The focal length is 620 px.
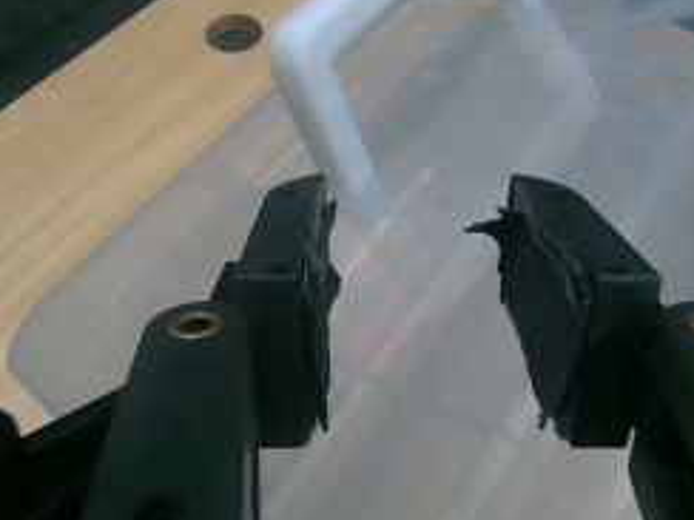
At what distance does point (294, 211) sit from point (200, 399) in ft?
0.137

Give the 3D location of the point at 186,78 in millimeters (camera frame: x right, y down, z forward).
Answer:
(-131, -150, 503)

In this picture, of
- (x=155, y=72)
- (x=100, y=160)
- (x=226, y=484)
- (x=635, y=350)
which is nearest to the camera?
(x=226, y=484)

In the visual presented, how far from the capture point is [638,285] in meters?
0.077

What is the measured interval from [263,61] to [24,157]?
199mm

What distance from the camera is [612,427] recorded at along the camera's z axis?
0.277 feet

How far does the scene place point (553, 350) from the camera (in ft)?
0.293

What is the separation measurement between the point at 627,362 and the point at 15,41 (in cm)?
165.9

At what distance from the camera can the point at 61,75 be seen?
0.502 m

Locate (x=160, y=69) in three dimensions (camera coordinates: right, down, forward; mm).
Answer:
(-153, -158, 508)

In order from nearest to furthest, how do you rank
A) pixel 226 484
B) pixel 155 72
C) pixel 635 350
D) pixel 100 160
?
pixel 226 484 → pixel 635 350 → pixel 100 160 → pixel 155 72

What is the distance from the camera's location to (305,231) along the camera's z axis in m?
0.092

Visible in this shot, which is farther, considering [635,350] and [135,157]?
[135,157]

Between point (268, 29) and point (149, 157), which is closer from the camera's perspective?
point (149, 157)

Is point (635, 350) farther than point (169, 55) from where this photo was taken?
No

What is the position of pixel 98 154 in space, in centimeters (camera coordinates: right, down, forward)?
(-18.6, -7.9, 46.3)

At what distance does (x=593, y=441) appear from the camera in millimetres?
85

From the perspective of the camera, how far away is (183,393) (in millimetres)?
65

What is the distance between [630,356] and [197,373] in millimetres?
54

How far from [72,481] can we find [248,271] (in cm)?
3.1

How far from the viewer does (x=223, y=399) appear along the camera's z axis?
2.52 inches

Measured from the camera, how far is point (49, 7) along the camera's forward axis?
58.66 inches
